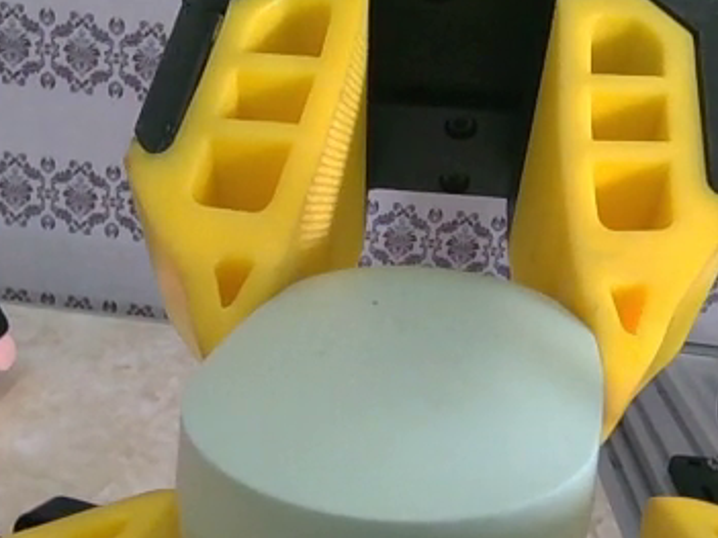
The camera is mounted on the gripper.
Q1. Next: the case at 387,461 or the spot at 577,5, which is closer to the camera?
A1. The case at 387,461 is nearer the lens.

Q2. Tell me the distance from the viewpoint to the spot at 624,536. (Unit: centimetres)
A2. The depth is 50.8 centimetres.

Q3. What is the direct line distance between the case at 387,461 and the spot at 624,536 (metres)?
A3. Roughly 0.500 metres.

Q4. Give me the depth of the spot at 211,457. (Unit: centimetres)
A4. That's 6.6 centimetres.

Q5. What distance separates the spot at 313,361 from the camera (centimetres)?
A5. The spot at 313,361 sits about 7.5 centimetres away.

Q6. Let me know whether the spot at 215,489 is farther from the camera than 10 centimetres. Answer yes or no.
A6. no

